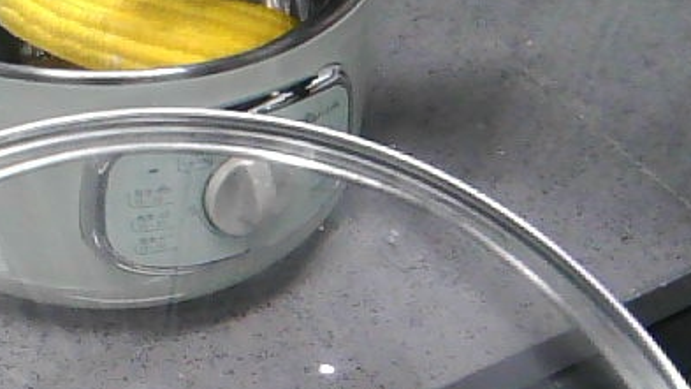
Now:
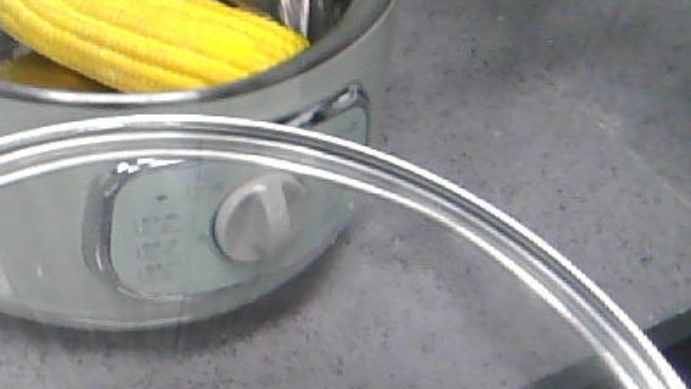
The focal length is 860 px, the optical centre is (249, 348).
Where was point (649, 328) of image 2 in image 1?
[631, 300]
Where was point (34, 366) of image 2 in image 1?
[35, 345]
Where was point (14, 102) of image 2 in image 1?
[17, 82]
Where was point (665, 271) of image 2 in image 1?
[645, 248]
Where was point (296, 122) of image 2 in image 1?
[279, 100]
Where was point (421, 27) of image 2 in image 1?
[405, 29]
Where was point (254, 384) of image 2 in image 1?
[247, 359]
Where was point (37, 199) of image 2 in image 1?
[35, 174]
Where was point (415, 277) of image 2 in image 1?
[402, 258]
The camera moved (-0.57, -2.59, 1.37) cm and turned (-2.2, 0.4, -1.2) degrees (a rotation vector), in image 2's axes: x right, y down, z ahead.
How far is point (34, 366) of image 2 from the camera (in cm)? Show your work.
Match in image 1: (35, 345)
Lens distortion: small
With the camera's turn undone = (35, 345) rotated by (2.2, -0.4, 1.2) degrees = (29, 307)
Shift in y = 307 - 366 = -59 px
Pixels from centre = 307 - 348 = -41 px
Depth = (focal length * move down - pixels from centre * move ahead) / shift = (860 * (-2.59) - (-41) * 1.37) / (-59) = (-2227.4 - (-56.17)) / (-59) = -2171.23 / (-59) = 36.8 cm
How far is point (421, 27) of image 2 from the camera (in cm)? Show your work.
Match in image 1: (405, 29)
Lens distortion: small
With the camera's turn undone = (405, 29) rotated by (2.2, -0.4, 1.2) degrees = (408, -5)
Shift in y = -5 - 27 = -32 px
Pixels from centre = -5 - 348 = -353 px
Depth = (focal length * move down - pixels from centre * move ahead) / shift = (860 * (-2.59) - (-353) * 1.37) / (-32) = (-2227.4 - (-483.61)) / (-32) = -1743.79 / (-32) = 54.5 cm
